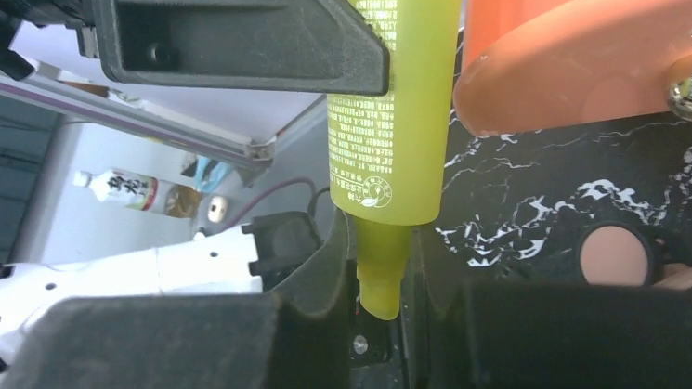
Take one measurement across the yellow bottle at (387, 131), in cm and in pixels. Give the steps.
Real size ~ 3.7 cm
Edges: (329, 131), (447, 131)
Apparent size = 447 - 329 = 118 px
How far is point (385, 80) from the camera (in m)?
0.11
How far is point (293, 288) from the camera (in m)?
0.08
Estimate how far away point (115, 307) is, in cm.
3.3
